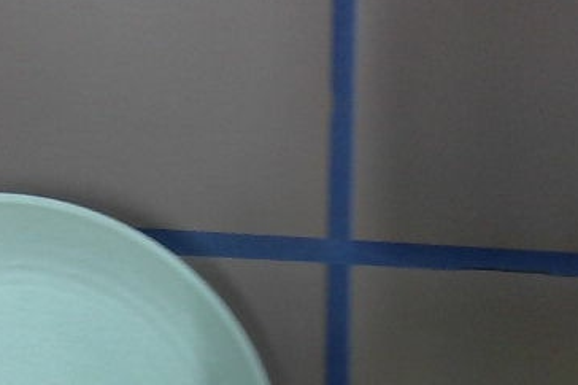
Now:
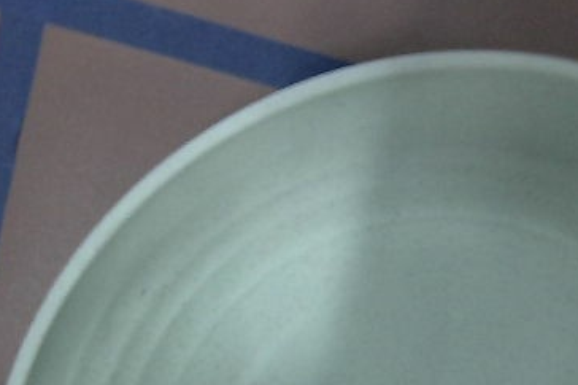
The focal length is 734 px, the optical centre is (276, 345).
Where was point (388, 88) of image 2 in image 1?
out of view
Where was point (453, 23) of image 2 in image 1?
out of view
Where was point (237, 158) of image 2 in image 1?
out of view
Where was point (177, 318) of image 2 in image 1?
out of view
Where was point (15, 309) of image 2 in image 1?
out of view
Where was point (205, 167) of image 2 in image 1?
out of view
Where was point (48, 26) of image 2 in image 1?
out of view
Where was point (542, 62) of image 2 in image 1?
out of view
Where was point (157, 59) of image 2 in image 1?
out of view
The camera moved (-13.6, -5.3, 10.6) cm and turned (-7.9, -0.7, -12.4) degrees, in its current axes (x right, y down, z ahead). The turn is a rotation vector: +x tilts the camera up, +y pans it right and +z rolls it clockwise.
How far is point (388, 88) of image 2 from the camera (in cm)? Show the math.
In image 1: out of view, so can't triangulate
Depth by eye ≈ 14.3 cm
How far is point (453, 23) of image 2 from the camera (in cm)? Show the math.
In image 1: out of view, so can't triangulate
Depth by eye ≈ 16.4 cm
